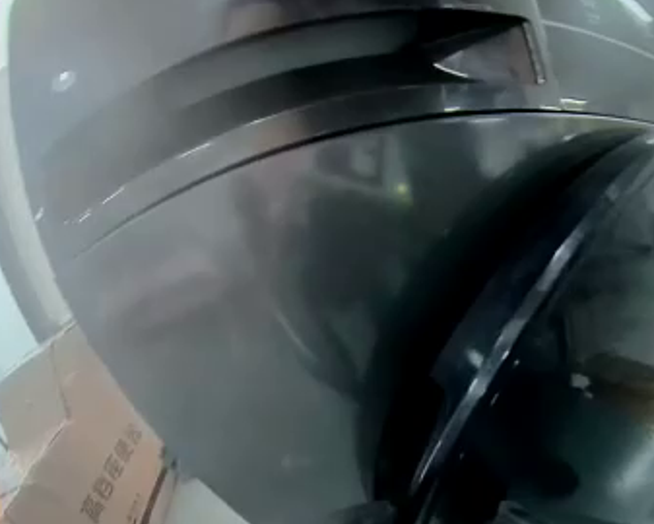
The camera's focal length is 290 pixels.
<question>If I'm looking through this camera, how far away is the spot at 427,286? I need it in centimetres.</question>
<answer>Roughly 11.7 cm.</answer>
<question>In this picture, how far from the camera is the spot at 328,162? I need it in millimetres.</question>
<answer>It's about 104 mm away.</answer>
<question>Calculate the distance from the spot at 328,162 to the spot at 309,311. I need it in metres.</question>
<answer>About 0.053 m.</answer>
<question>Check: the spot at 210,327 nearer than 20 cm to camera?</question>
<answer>yes</answer>
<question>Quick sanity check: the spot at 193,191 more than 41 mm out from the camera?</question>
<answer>yes</answer>
